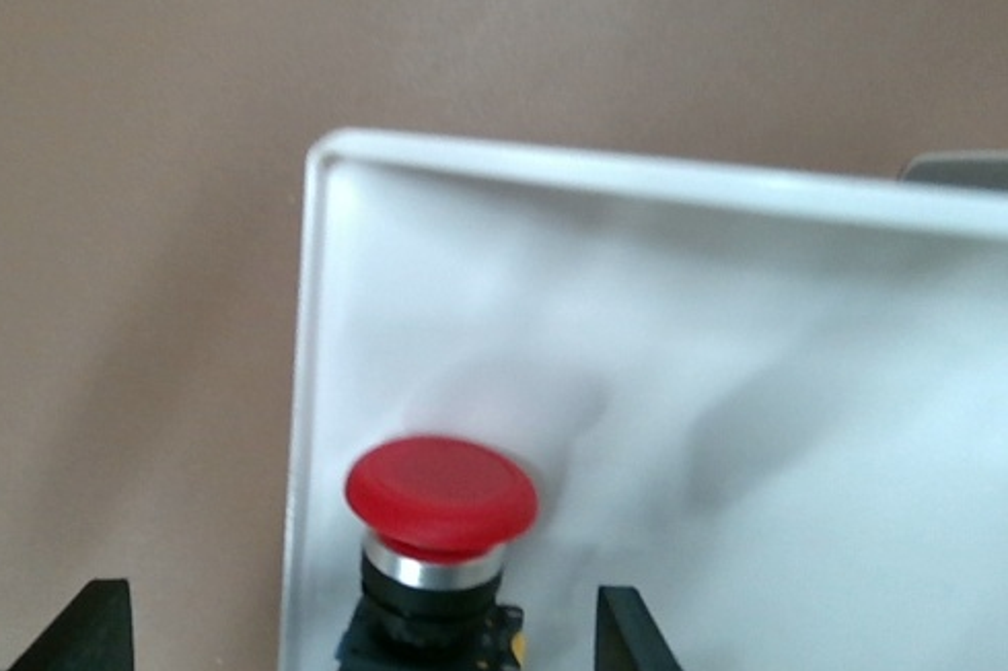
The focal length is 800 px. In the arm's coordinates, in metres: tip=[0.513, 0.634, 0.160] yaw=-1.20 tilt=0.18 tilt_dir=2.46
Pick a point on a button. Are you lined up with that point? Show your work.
Button: pixel (439, 495)
Spot straight below the gripper: (370, 605)
Offset right in the image ~ 0.014 m
Offset up in the image ~ 0.025 m
Image right, in the arm's axes = (cos(yaw), sin(yaw)) = (cos(-1.20), sin(-1.20)) = (0.362, -0.932)
Image up, in the arm's axes = (-sin(yaw), cos(yaw)) = (0.932, 0.362)
Move = offset right * image right + offset up * image up = 0.014 * (0.362, -0.932) + 0.025 * (0.932, 0.362) = (0.028, -0.004) m
Target = tip + move = (0.513, 0.634) + (0.028, -0.004) = (0.541, 0.630) m
Distance to move = sqrt(0.028**2 + (-0.004)**2) = 0.028 m
Lined up (within 0.02 m)? 0.028 >= 0.02, so no
